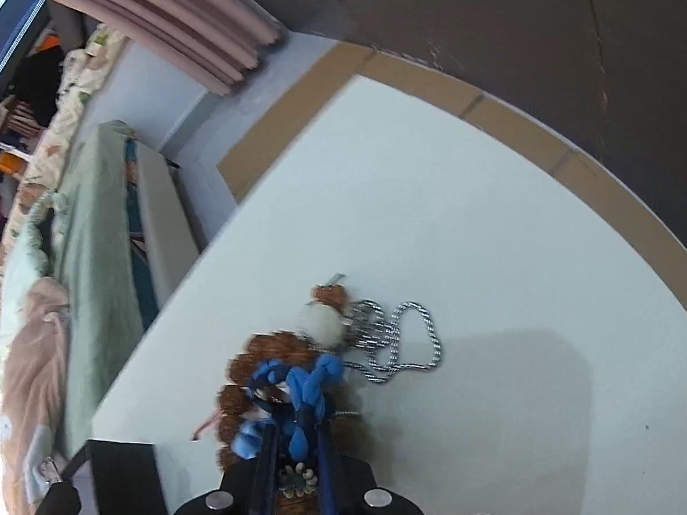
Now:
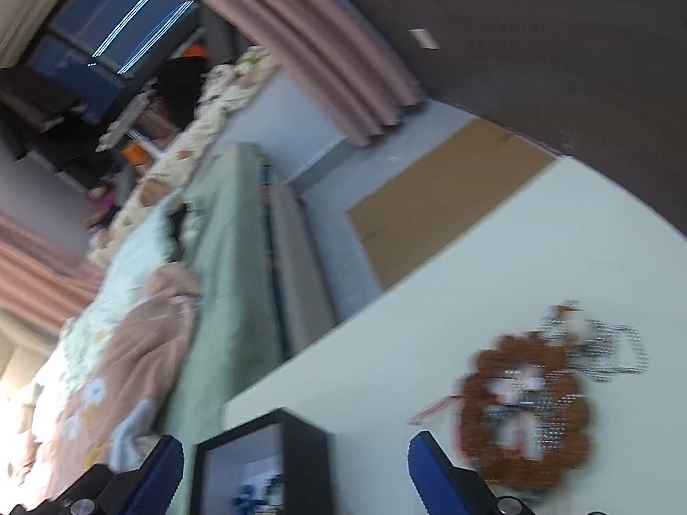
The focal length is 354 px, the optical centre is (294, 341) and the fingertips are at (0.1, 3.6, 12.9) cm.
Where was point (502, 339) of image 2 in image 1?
[251, 341]
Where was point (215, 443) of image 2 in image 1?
[69, 474]
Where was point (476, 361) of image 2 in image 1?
[230, 370]
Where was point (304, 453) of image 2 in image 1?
[126, 472]
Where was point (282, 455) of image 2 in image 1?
[94, 487]
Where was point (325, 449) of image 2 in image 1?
[152, 458]
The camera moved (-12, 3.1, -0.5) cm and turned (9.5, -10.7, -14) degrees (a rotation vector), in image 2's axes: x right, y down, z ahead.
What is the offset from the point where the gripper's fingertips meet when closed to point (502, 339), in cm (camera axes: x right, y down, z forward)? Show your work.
In image 1: (251, 341)
Lens distortion: too large to triangulate
Depth ~ 18.9 cm
Right of the camera ~ 12.7 cm
Down from the camera ~ -0.1 cm
Offset = (right, down, depth) - fingertips = (12.7, -0.1, 18.9) - (0.1, 3.6, 12.9) = (12.6, -3.7, 6.0) cm
Is that point where the fingertips would close? no
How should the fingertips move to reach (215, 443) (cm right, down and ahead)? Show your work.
In image 1: (69, 474)
Lens distortion: too large to triangulate
Depth ~ 28.5 cm
Right of the camera ~ -6.6 cm
Down from the camera ~ 8.6 cm
Offset = (right, down, depth) - fingertips = (-6.6, 8.6, 28.5) - (0.1, 3.6, 12.9) = (-6.7, 5.0, 15.6) cm
Is that point where the fingertips would close? no
